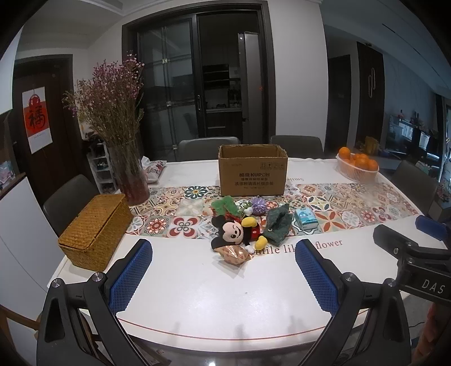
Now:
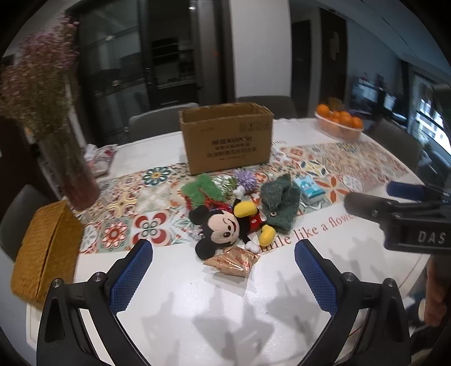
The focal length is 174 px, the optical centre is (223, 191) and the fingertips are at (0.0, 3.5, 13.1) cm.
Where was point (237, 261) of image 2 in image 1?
[234, 252]
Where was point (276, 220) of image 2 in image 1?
[270, 235]
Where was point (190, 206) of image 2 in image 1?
[214, 216]
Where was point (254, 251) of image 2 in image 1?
[250, 252]
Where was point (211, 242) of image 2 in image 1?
[222, 240]
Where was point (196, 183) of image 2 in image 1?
[221, 201]
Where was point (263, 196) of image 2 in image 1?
[267, 218]
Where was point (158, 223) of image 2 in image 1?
[190, 224]
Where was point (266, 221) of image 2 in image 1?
[263, 233]
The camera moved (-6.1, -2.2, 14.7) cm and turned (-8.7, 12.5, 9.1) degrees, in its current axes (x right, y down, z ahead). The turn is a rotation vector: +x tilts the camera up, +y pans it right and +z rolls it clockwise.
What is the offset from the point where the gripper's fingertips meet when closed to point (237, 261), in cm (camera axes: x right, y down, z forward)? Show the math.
Match in image 1: (234, 252)
Lens distortion: small
Corrected for the turn = (234, 252) rotated by (8.7, -12.5, -9.1) degrees = (203, 224)
Disparity in y = 224 − 261 = -37 px
Pixels from centre = 224 − 191 = 33 px
Depth = (focal length × move down − pixels from centre × move ahead) / disparity = (174 × (-2.2) − 33 × 14.7) / (-37) = (-382.8 − 485.1) / (-37) = -867.9 / (-37) = 23.5 cm
Right of the camera ≈ 1.9 cm
Down from the camera ≈ 10.1 cm
Offset = (right, down, depth) − fingertips = (1.9, 10.1, 23.5) − (0.0, 3.5, 13.1) = (1.9, 6.6, 10.4) cm
Between the fingers? no
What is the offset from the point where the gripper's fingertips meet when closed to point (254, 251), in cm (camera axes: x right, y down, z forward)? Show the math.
Match in image 1: (250, 252)
Lens distortion: small
Corrected for the turn = (250, 252) rotated by (8.7, -12.5, -9.1) degrees = (218, 221)
Disparity in x = 218 − 254 = -36 px
Pixels from centre = 218 − 223 = -5 px
Depth = (focal length × move right − pixels from centre × move ahead) / disparity = (174 × (-6.1) − (-5) × 14.7) / (-36) = (-1061.4 − (-73.5)) / (-36) = -987.9 / (-36) = 27.4 cm
Right of the camera ≈ 5.2 cm
Down from the camera ≈ 10.0 cm
Offset = (right, down, depth) − fingertips = (5.2, 10.0, 27.4) − (0.0, 3.5, 13.1) = (5.2, 6.5, 14.3) cm
Between the fingers? no
